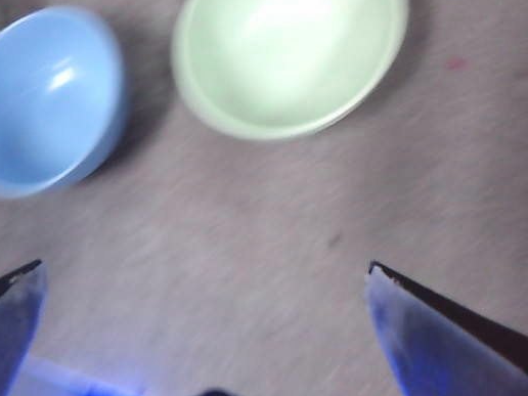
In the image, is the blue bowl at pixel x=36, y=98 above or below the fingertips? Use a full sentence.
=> The blue bowl at pixel x=36, y=98 appears above the fingertips in the image.
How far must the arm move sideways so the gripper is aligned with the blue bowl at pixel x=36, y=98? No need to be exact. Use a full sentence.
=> The off-center distance of the blue bowl at pixel x=36, y=98 from the gripper centerline is 15 centimeters left.
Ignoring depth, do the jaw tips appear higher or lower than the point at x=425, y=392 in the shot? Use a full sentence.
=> The jaw tips are higher in the shot.
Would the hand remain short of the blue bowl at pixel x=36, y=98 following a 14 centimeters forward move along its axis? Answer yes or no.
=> Yes.
